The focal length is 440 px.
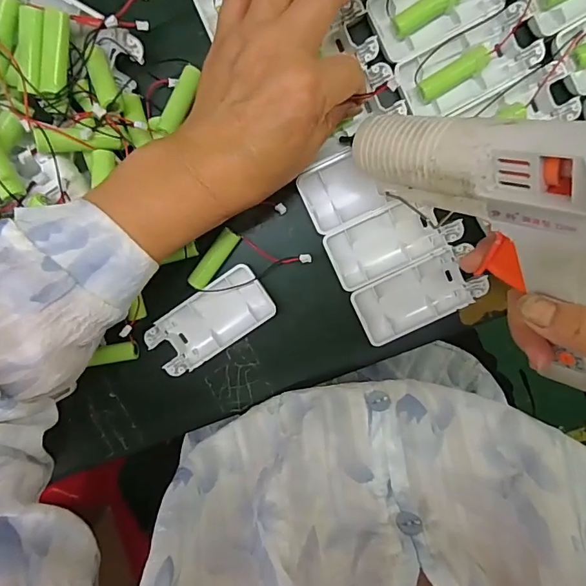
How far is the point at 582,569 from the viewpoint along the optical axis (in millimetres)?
190

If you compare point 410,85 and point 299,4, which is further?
point 410,85

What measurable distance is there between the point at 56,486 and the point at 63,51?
2.002 ft

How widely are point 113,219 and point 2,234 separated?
5.2 cm

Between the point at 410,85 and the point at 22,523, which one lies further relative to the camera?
the point at 410,85

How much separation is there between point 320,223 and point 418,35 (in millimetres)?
144

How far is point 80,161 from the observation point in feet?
0.964

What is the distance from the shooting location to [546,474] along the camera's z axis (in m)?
0.222

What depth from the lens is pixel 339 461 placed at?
248mm

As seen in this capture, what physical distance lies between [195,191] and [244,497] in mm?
174

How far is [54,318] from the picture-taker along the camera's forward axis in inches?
8.53

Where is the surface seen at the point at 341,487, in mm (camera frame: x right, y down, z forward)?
(26, 107, 241)

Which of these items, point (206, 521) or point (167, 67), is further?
point (167, 67)

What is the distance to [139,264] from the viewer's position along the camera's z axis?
0.777 feet

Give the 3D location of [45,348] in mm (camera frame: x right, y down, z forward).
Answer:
(-123, 27, 218)

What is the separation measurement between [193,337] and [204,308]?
0.082 ft

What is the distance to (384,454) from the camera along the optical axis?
0.247 metres

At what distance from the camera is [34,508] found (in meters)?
0.203

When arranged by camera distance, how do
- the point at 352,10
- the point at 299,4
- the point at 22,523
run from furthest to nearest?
the point at 352,10, the point at 299,4, the point at 22,523

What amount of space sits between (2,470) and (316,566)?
15.2 centimetres

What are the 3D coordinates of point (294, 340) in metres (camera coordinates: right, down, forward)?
(0.001, 0.037, 0.344)

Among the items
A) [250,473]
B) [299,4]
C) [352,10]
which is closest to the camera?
[299,4]

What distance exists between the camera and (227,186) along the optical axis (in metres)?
0.241
